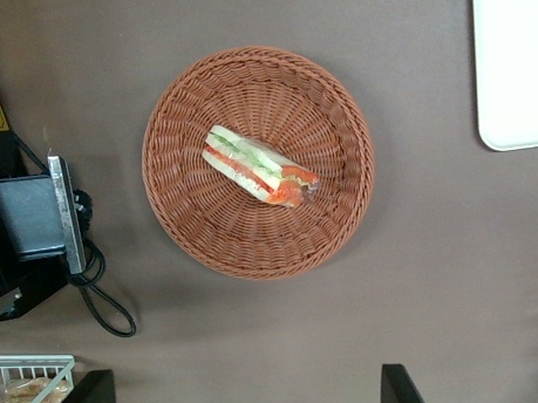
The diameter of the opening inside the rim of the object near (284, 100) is 27.5 centimetres.
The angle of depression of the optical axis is 75°.
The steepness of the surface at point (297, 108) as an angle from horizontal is 2°.
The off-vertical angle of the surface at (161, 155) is 29°.
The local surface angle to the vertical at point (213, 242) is 36°.
